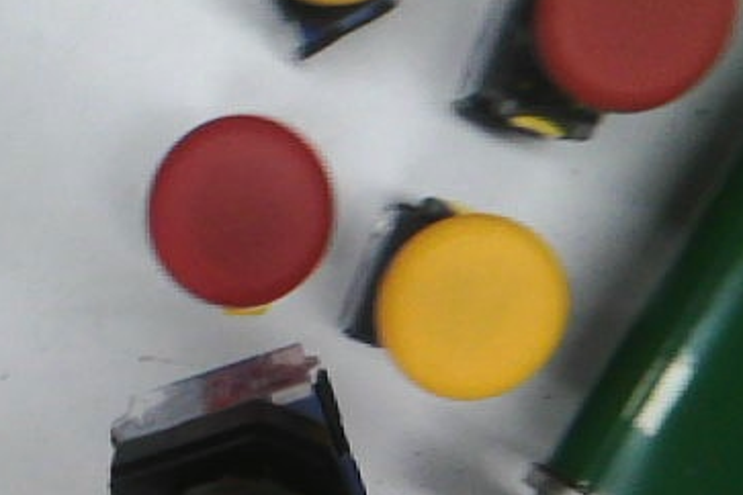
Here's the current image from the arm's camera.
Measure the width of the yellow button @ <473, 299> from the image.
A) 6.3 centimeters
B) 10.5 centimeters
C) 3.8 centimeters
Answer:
C)
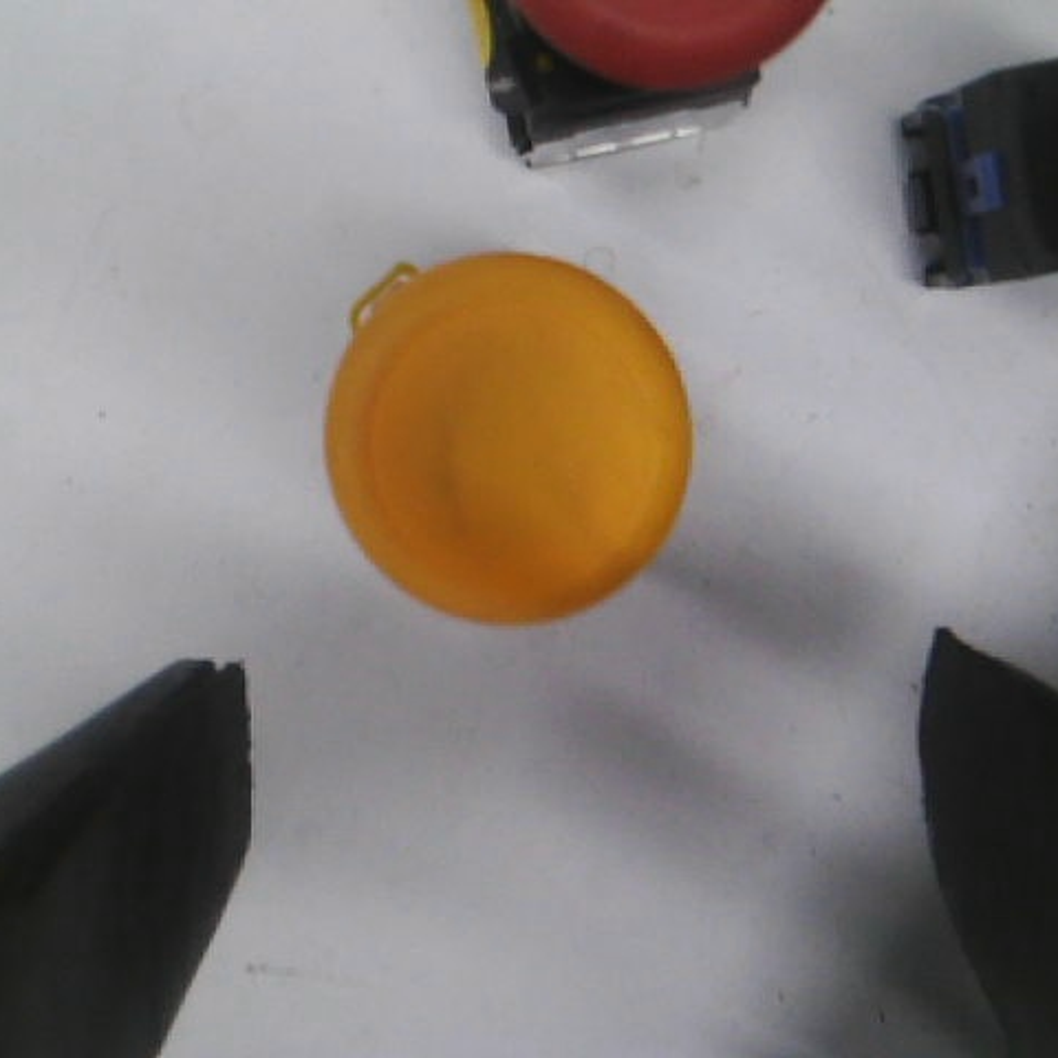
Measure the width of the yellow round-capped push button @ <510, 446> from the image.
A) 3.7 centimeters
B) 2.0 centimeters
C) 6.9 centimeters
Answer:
A)
